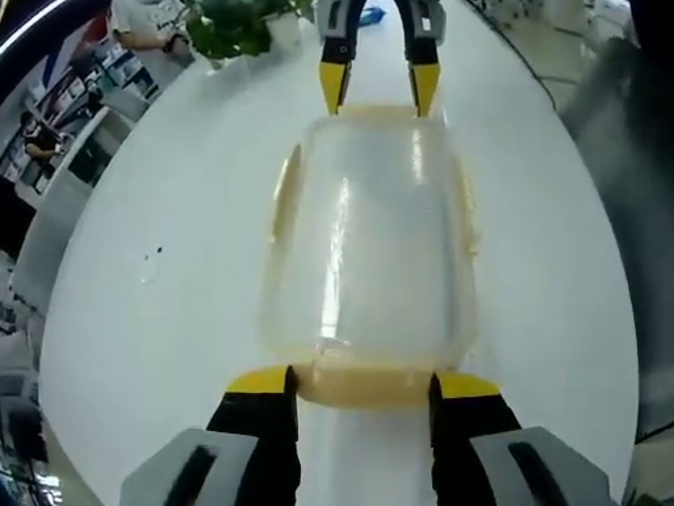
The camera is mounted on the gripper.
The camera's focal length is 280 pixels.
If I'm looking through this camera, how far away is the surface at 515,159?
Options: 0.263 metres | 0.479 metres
0.263 metres
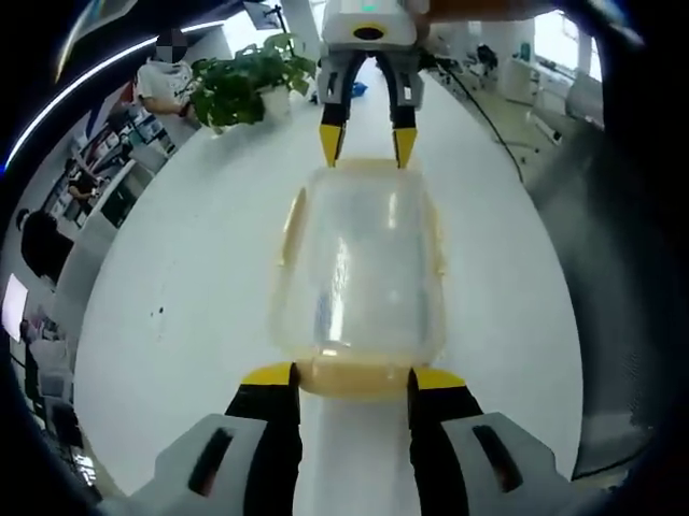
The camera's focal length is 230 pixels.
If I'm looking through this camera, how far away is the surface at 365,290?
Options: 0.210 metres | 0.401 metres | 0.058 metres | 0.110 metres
0.210 metres
